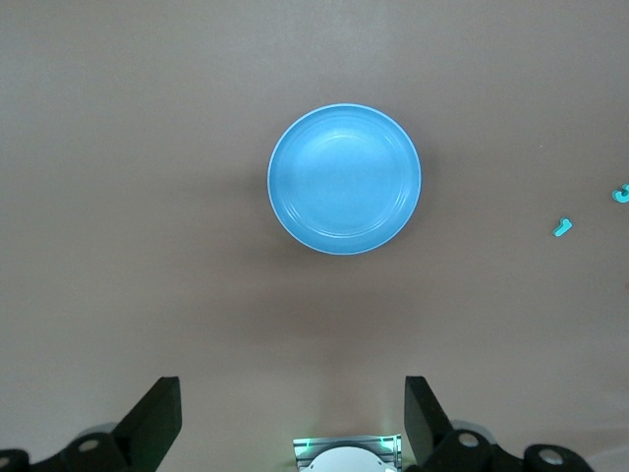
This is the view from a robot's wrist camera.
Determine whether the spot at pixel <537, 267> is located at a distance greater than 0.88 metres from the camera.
No.

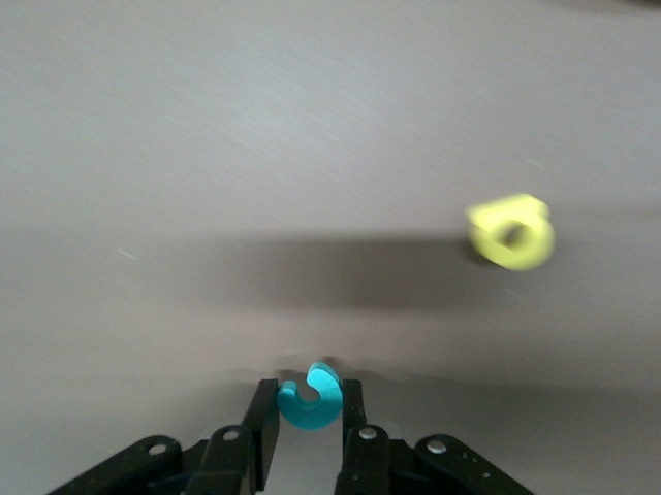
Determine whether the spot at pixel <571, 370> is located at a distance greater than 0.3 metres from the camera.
No.

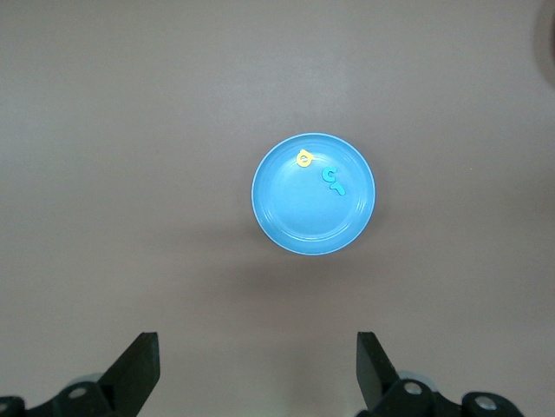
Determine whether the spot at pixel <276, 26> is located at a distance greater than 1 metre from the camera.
No.

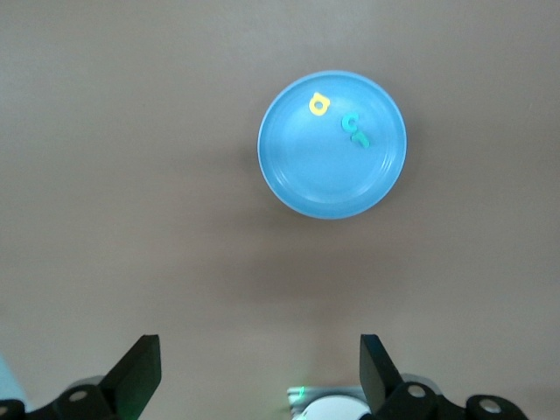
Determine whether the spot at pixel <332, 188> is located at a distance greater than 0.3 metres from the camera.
Yes.

